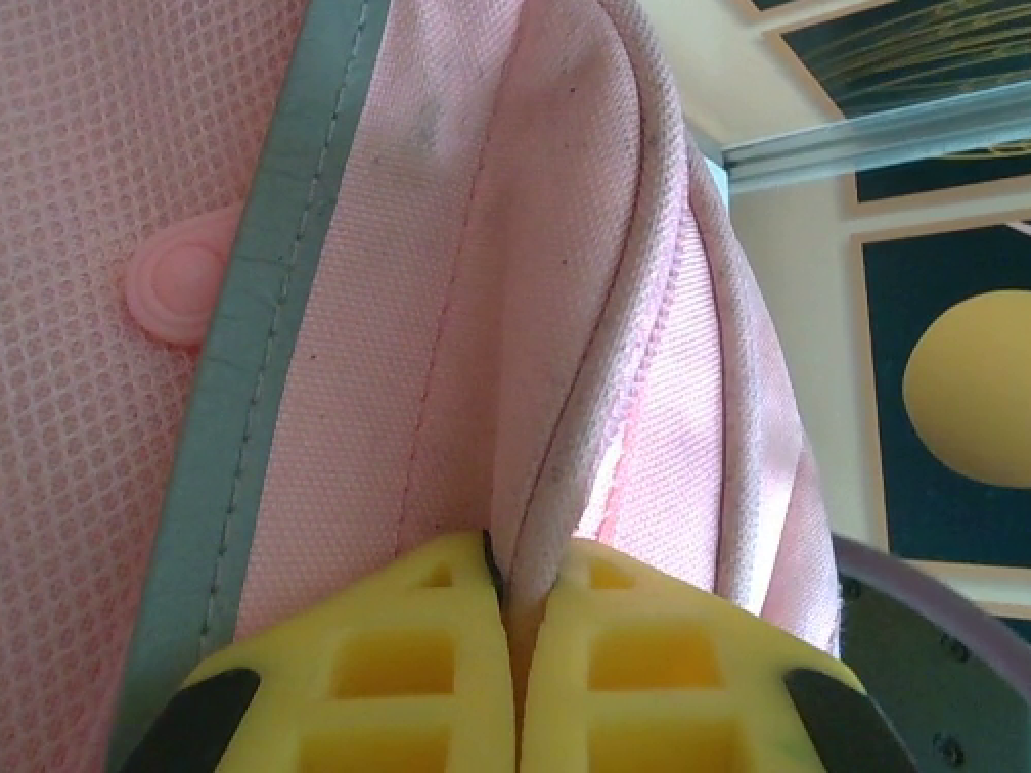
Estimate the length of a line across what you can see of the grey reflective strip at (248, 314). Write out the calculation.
Real span ≈ 1.0 cm
Endpoints: (217, 307), (300, 327)
Apparent span = √((300 − 217)² + (327 − 307)²) = 85 px
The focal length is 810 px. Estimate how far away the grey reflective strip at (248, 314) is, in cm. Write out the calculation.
Depth = focal length × real span / apparent span = 810 × 1.0 / 85 = 9.5 cm
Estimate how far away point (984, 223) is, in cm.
75.8
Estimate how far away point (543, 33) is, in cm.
10.6
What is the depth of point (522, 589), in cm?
7.7
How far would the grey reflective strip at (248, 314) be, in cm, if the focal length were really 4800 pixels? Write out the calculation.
Depth = focal length × real span / apparent span = 4800 × 1.0 / 85 = 56.5 cm
